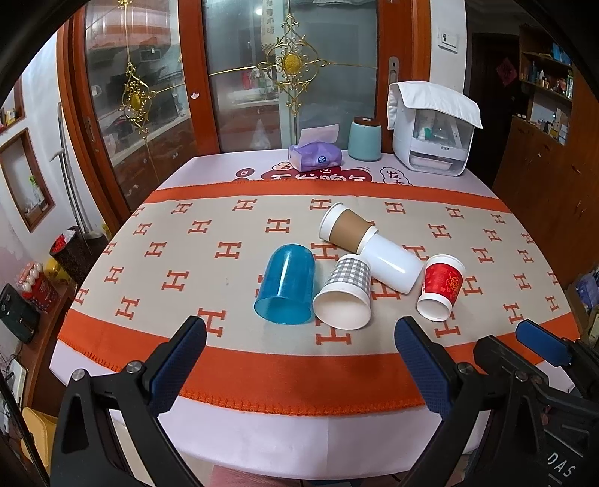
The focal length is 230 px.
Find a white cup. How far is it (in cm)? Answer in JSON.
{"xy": [394, 266], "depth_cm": 30.6}
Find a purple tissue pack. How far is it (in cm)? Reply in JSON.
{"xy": [313, 156], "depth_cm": 60.1}
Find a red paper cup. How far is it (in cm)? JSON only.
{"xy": [444, 272], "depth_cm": 27.1}
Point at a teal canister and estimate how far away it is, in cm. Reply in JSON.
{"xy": [365, 130], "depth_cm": 60.8}
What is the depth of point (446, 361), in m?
0.068
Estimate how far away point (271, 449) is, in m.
0.182
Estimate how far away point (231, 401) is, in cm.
22.2
